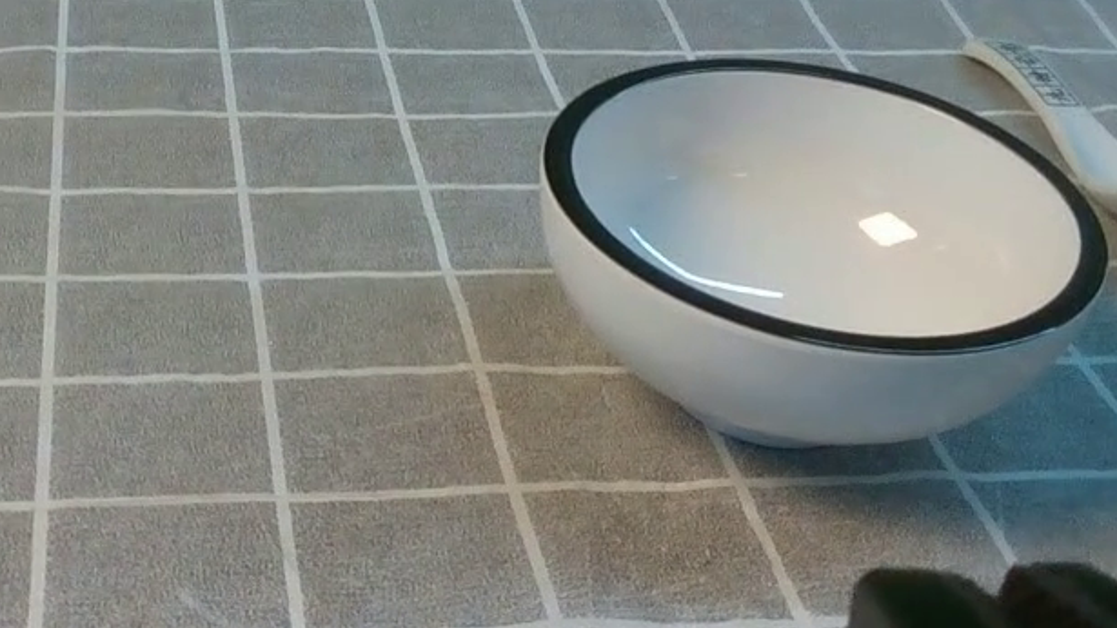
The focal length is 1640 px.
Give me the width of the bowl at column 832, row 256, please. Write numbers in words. One hundred twelve millimetres
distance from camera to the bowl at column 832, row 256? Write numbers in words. Three hundred seventy-two millimetres
